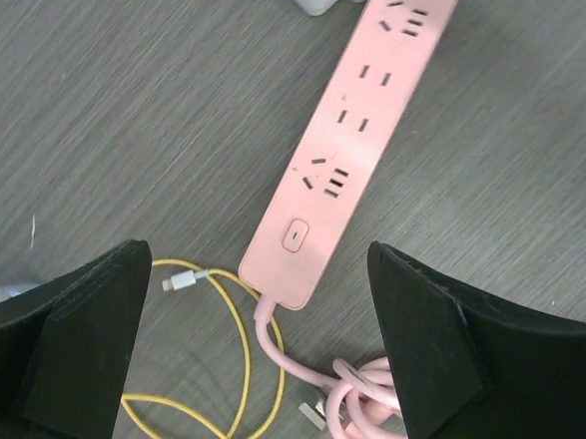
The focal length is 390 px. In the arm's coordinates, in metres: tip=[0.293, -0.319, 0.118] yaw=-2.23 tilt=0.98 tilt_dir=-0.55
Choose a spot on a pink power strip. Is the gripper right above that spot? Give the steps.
Pink power strip: at (407, 14)
Going straight down, the gripper lands at: (280, 246)
Offset right in the image ≈ 0.072 m
Offset up in the image ≈ 0.126 m
Image right, in the arm's axes = (cos(yaw), sin(yaw)) = (cos(-2.23), sin(-2.23)) = (-0.612, -0.790)
Image up, in the arm's axes = (-sin(yaw), cos(yaw)) = (0.790, -0.612)
Move = offset right × image right + offset up × image up = 0.072 × (-0.612, -0.790) + 0.126 × (0.790, -0.612) = (0.055, -0.134) m
New position = tip + move = (0.293, -0.319) + (0.055, -0.134) = (0.348, -0.453) m
Length of the move = √(0.055² + (-0.134)²) = 0.145 m
Lined up (within 0.02 m)? 0.145 ≥ 0.02, so no
